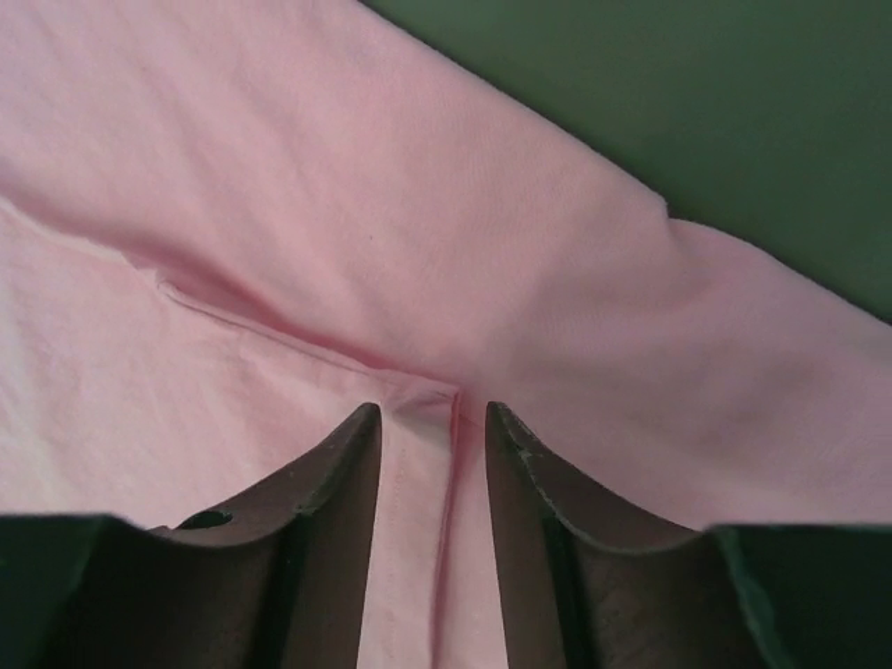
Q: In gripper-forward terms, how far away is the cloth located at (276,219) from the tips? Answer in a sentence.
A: The gripper's remaining advance to be level with the cloth located at (276,219) is 6.3cm.
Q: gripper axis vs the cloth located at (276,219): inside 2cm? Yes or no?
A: no
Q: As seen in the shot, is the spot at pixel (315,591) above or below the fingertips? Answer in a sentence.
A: The spot at pixel (315,591) appears below the fingertips in the shot.
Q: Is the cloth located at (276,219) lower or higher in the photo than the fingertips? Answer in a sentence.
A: In the photo, the cloth located at (276,219) appears higher than the fingertips.
